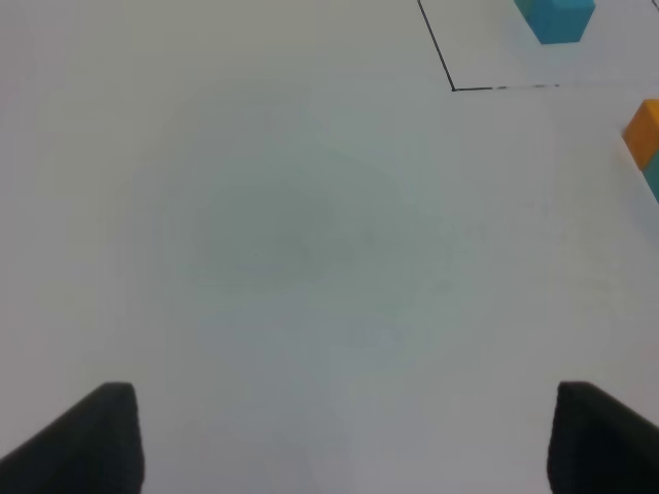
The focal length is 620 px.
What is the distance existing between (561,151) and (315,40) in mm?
236

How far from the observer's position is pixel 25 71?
50.8 cm

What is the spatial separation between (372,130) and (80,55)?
253 millimetres

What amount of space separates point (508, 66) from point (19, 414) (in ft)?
1.543

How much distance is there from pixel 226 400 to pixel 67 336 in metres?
0.101

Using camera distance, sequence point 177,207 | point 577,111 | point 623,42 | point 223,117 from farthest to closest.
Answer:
1. point 623,42
2. point 577,111
3. point 223,117
4. point 177,207

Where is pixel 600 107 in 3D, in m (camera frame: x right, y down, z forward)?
(0.226, -0.122, 0.537)

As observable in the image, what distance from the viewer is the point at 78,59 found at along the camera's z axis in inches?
20.58

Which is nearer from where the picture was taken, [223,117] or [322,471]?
[322,471]

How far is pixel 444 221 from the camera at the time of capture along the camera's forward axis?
43.8cm

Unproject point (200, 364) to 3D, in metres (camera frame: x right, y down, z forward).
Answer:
(-0.076, 0.065, 0.355)

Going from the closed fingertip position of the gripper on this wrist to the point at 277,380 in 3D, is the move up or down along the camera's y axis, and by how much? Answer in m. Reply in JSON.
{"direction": "down", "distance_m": 0.043}

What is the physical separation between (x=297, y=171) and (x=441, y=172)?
0.356 feet

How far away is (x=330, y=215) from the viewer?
1.423 ft

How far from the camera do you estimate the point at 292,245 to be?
0.414 m

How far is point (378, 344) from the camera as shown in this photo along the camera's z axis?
37.1 cm

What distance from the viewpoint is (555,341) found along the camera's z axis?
382 millimetres

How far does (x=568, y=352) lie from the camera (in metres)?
0.378

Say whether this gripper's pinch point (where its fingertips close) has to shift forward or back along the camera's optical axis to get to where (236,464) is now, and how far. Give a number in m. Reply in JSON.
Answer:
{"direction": "forward", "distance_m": 0.197}

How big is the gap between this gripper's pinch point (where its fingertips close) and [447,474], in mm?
226

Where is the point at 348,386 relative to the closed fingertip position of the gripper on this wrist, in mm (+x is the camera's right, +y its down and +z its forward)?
(4, 46, 229)

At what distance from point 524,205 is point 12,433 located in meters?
0.353

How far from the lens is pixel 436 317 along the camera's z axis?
38.6 cm

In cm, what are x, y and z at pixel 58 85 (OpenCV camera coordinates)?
(-22.0, -13.1, 50.0)

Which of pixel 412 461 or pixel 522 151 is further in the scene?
pixel 522 151

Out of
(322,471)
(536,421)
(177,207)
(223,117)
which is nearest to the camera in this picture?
(322,471)

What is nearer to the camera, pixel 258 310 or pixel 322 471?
pixel 322 471
